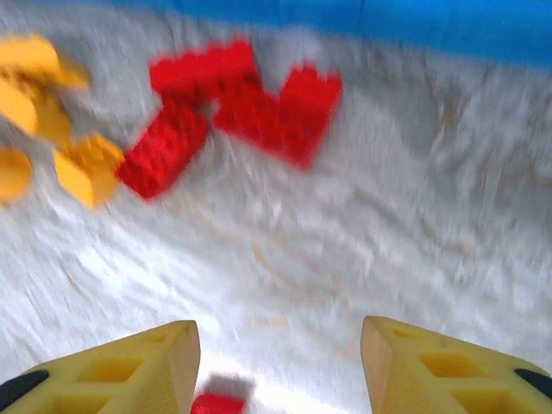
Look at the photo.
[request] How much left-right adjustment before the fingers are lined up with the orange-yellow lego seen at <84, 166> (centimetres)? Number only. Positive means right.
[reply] -12.1
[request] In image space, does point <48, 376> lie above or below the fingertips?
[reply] below
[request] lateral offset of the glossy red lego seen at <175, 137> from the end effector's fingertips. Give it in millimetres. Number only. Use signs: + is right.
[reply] -64
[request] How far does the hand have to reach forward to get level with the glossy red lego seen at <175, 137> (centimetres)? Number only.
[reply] 13.9
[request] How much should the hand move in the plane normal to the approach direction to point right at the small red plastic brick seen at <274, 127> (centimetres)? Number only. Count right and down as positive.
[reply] [-0.2, -3.0]
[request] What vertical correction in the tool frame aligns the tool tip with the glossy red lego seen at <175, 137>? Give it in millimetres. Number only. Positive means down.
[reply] -22
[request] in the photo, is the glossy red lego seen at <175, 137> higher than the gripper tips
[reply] yes
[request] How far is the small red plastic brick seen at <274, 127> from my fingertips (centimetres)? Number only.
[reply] 13.3
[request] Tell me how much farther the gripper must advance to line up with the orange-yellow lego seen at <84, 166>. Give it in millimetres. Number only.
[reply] 132
